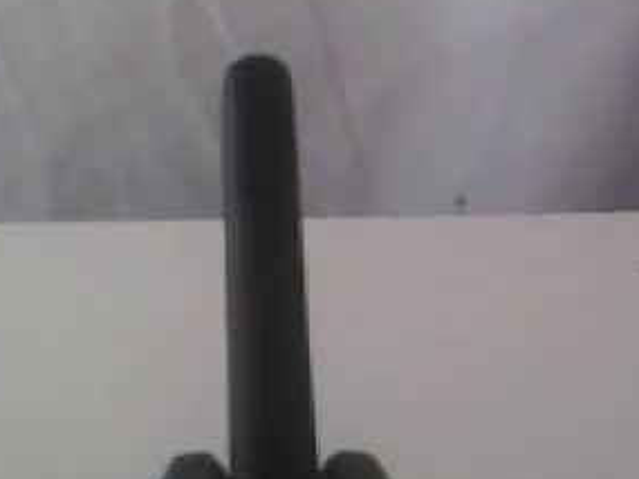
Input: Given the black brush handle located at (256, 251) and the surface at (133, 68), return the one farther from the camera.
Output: The surface at (133, 68).
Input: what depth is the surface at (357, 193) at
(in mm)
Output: About 604 mm.
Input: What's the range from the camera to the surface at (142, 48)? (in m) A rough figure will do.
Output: About 0.58 m.
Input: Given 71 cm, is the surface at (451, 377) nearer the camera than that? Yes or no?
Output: Yes.
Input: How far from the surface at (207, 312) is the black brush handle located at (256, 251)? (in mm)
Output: About 341 mm.
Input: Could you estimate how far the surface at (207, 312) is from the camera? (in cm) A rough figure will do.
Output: About 46 cm.
